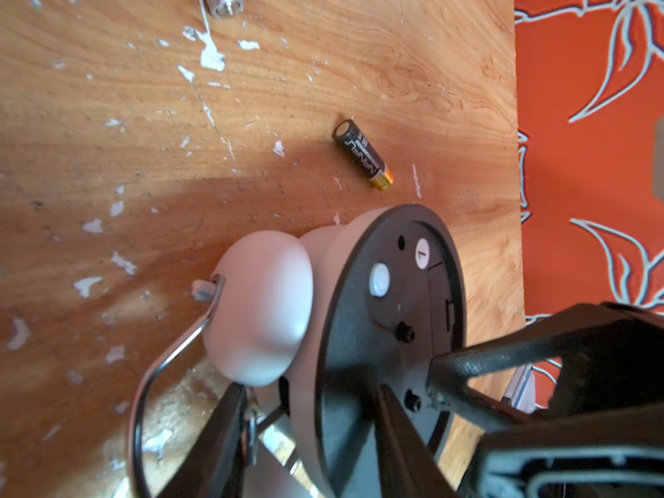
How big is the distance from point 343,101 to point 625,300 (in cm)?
62.0

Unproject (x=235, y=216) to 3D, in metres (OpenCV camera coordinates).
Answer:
(-0.041, -0.013, 0.115)

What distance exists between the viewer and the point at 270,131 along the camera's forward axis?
0.127 metres

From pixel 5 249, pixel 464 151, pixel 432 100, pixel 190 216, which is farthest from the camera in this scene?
pixel 464 151

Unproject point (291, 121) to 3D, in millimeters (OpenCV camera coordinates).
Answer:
(-20, -59, 136)

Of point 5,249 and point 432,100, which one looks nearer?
point 5,249

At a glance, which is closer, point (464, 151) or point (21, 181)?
point (21, 181)

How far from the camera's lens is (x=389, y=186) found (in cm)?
18.1

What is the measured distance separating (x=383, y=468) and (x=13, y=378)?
0.106 metres

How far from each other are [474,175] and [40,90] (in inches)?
13.68

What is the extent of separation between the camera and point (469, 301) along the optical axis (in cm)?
31.8

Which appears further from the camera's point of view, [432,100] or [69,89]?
[432,100]

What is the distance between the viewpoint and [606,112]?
0.474m

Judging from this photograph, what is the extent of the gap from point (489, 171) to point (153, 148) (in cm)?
37.7

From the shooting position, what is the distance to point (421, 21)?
229 mm

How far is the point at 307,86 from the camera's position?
14.2 cm

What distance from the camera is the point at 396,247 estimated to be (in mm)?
113

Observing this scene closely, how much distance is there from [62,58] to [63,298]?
2.54 inches

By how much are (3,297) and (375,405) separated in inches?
4.32

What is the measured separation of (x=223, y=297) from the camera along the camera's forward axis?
0.085 meters

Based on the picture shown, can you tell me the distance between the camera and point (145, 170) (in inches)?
3.60

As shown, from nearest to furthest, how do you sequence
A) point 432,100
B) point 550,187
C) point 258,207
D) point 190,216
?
1. point 190,216
2. point 258,207
3. point 432,100
4. point 550,187

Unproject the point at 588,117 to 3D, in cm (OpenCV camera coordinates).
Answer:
(43.0, -20.8, 48.7)
